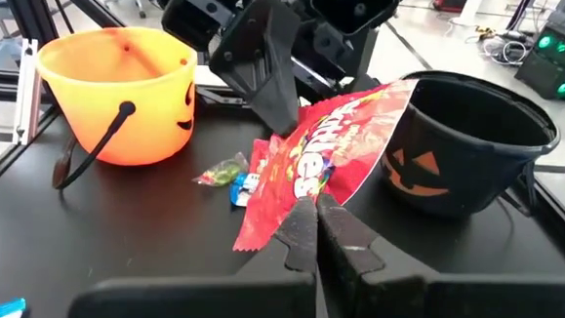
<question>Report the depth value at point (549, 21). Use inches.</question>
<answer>Along the camera's viewing axis, point (549, 21) is 111.2 in out.</answer>
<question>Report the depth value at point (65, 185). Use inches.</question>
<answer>Along the camera's viewing axis, point (65, 185) is 14.0 in out.</answer>
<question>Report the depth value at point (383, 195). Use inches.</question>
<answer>Along the camera's viewing axis, point (383, 195) is 16.9 in out.</answer>
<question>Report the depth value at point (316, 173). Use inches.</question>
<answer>Along the camera's viewing axis, point (316, 173) is 4.9 in out.</answer>
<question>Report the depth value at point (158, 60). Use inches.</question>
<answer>Along the camera's viewing axis, point (158, 60) is 18.3 in out.</answer>
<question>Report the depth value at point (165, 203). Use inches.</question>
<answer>Along the camera's viewing axis, point (165, 203) is 14.9 in out.</answer>
